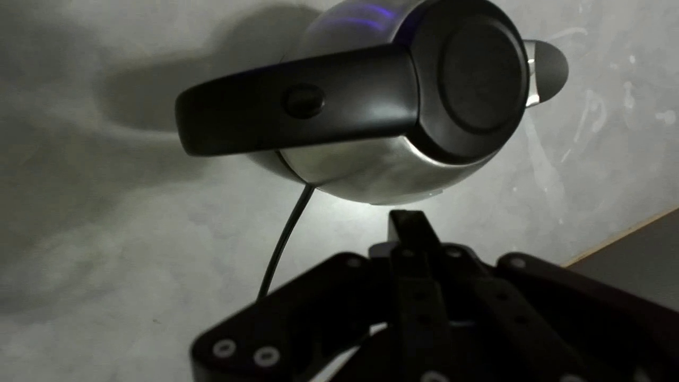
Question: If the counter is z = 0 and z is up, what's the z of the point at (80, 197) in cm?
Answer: 0.0 centimeters.

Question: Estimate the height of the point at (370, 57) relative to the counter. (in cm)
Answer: 22.7 centimeters.

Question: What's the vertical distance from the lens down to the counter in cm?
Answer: 39.7 centimeters.

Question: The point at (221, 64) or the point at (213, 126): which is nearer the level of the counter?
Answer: The point at (221, 64).

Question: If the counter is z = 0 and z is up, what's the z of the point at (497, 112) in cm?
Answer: 22.2 centimeters.

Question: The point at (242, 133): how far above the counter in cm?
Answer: 21.8 centimeters.

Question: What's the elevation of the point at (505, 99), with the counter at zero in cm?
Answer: 22.2 centimeters.

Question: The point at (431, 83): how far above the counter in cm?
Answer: 22.8 centimeters.

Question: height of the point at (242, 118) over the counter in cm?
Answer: 21.9 centimeters.

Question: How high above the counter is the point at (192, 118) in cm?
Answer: 19.8 centimeters.

